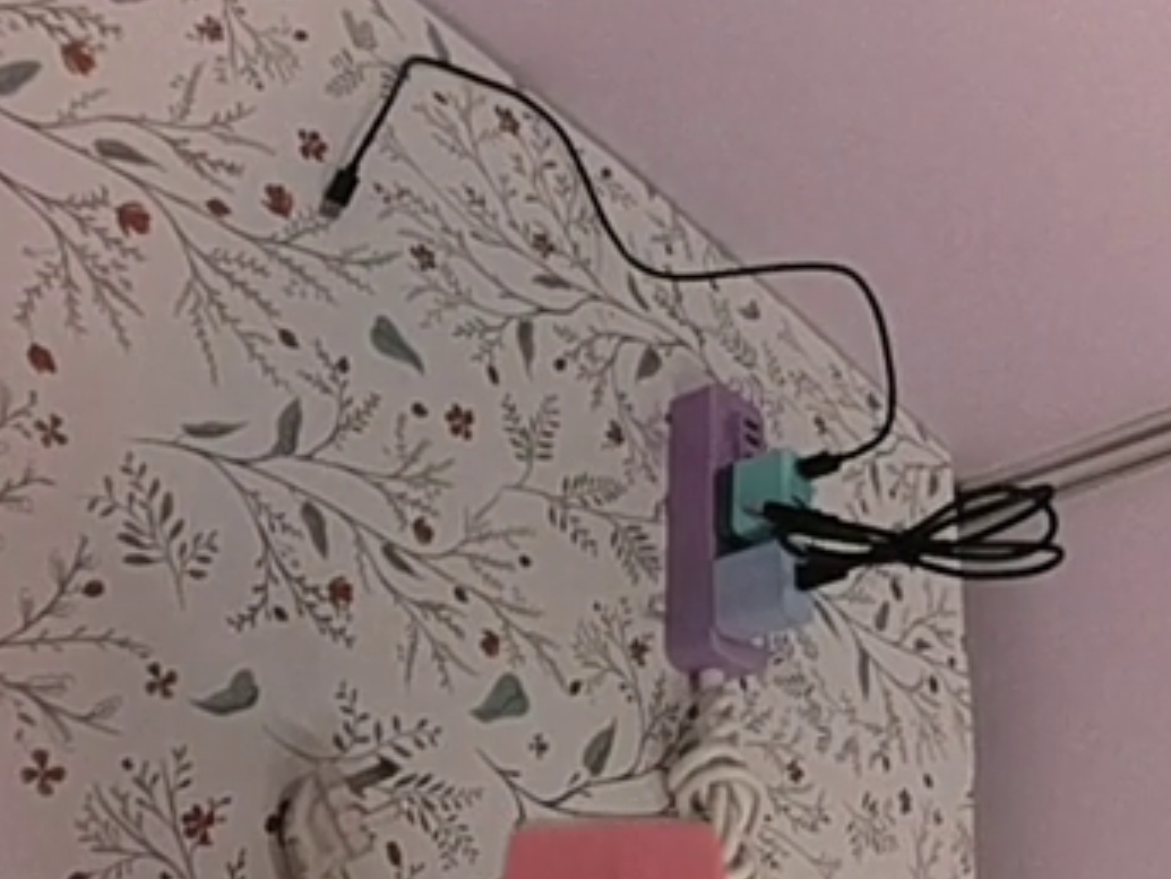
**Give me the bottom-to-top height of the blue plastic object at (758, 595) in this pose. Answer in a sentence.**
It's 7.0 cm tall.

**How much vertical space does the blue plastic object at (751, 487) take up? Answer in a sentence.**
It's 7.8 cm tall.

